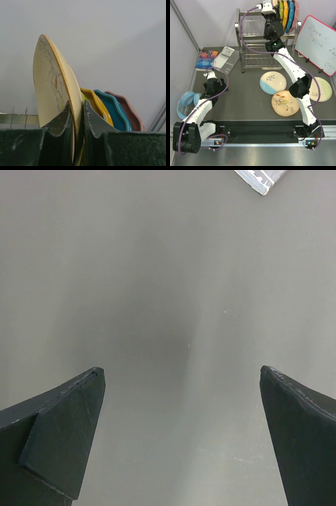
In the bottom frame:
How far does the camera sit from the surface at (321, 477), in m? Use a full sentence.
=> Measured from the camera, the surface at (321, 477) is 0.080 metres away.
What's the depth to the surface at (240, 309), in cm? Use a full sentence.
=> Looking through the camera, the surface at (240, 309) is about 22.0 centimetres away.
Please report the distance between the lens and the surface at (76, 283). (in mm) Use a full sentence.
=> The camera sees the surface at (76, 283) at a depth of 212 millimetres.
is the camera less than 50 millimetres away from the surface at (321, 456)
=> no
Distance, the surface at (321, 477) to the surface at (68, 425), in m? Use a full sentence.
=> The actual distance between the surface at (321, 477) and the surface at (68, 425) is close to 0.089 metres.
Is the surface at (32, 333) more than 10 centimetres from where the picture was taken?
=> yes
